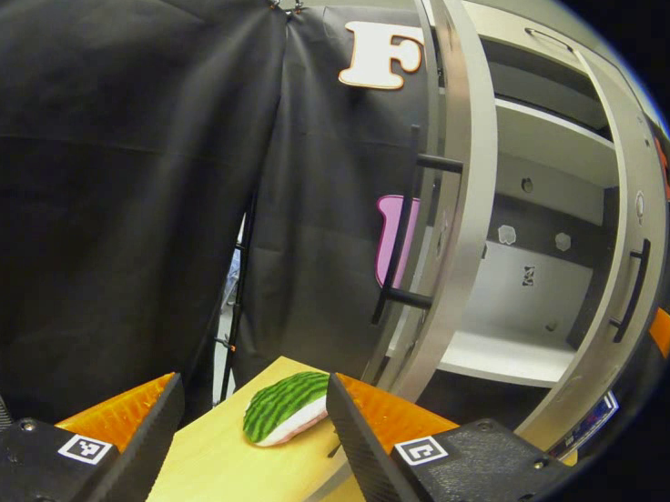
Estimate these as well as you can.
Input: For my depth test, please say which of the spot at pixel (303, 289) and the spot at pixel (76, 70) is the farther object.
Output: spot at pixel (303, 289)
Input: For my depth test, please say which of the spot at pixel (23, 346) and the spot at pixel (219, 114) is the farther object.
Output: spot at pixel (219, 114)
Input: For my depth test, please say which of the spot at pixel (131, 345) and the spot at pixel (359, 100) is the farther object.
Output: spot at pixel (359, 100)
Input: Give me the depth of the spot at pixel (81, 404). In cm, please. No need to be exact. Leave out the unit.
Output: 31
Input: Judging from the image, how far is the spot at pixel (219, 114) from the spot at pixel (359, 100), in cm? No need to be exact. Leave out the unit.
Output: 38
